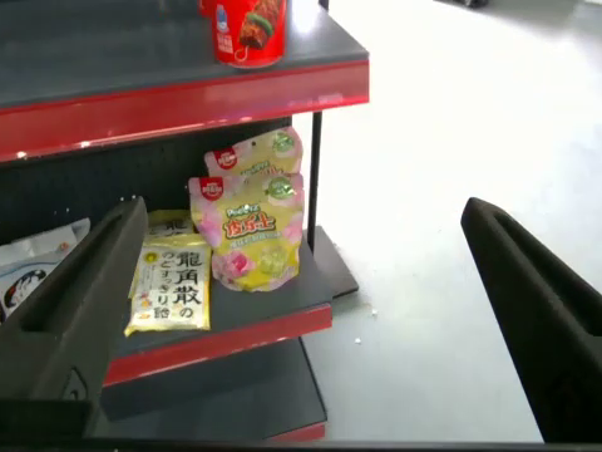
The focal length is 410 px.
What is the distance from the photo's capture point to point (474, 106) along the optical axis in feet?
7.514

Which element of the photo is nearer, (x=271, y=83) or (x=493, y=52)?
(x=271, y=83)

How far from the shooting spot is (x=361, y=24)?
292.7cm

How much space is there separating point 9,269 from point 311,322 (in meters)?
0.512

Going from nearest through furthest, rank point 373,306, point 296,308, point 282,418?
1. point 296,308
2. point 282,418
3. point 373,306

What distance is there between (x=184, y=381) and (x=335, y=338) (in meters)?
0.492

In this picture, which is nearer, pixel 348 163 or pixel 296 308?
pixel 296 308

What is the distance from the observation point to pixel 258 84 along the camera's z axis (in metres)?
0.364

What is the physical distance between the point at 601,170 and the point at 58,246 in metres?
2.200

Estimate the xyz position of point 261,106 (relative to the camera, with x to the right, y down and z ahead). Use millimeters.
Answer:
(-35, -107, 374)

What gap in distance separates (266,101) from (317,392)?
2.773 ft

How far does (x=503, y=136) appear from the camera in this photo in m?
2.122

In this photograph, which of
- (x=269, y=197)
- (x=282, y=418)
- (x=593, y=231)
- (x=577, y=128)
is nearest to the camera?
(x=269, y=197)

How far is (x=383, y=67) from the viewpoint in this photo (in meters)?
2.532

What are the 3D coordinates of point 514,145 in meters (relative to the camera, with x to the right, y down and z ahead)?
(1.024, -0.389, 2.079)

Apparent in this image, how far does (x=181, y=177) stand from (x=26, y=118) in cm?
49.1

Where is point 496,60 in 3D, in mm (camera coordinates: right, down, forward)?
(1194, -1013, 2649)

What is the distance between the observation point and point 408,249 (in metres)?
1.609

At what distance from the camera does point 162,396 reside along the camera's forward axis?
3.289 ft

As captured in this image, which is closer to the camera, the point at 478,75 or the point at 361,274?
the point at 361,274

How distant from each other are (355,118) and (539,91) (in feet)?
3.543

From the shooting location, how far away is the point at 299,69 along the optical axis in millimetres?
372

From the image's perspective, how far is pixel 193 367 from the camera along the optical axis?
3.458ft
